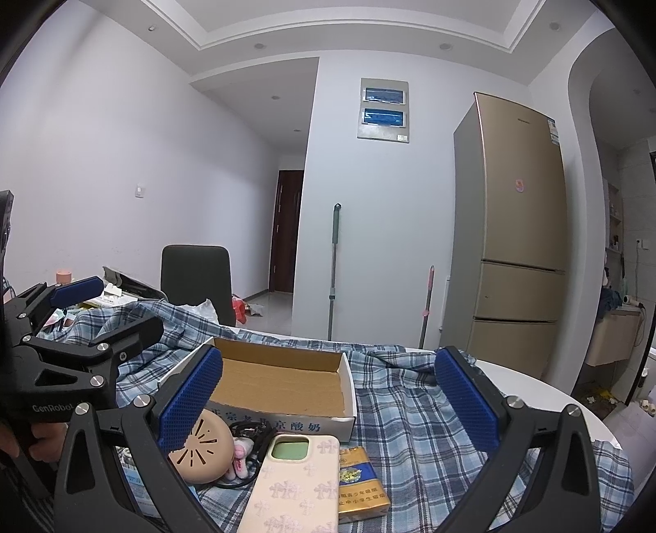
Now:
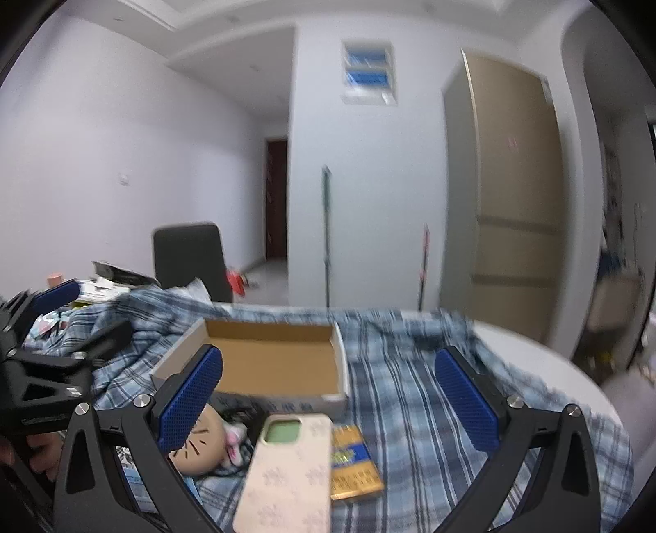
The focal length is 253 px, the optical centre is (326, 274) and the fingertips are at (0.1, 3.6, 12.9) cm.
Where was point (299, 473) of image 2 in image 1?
[307, 487]
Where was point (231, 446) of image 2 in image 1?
[237, 459]
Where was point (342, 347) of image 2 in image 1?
[349, 374]
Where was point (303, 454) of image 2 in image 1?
[311, 470]
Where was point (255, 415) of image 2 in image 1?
[263, 431]
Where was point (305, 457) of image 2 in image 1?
[314, 473]
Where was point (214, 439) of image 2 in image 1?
[222, 450]
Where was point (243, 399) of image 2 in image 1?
[252, 415]
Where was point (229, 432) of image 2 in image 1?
[237, 445]
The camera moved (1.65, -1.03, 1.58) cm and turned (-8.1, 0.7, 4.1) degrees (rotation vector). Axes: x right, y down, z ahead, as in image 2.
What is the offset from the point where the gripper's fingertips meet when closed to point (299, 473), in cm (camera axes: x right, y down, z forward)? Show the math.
Same point in image 1: (307, 487)
Lens distortion: too large to triangulate
Depth ≈ 16.1 cm
Right of the camera ≈ -2.3 cm
Down from the camera ≈ 16.6 cm
Offset = (right, down, depth) - fingertips = (-2.3, 16.6, 16.1) - (0.1, 3.6, 12.9) = (-2.4, 13.0, 3.2) cm
Between the fingers? no
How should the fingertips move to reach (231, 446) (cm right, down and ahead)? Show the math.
Same point in image 1: (237, 459)
Lens distortion: too large to triangulate
Depth ≈ 18.7 cm
Right of the camera ≈ -9.2 cm
Down from the camera ≈ 16.5 cm
Offset = (right, down, depth) - fingertips = (-9.2, 16.5, 18.7) - (0.1, 3.6, 12.9) = (-9.3, 12.9, 5.8) cm
Between the fingers? no
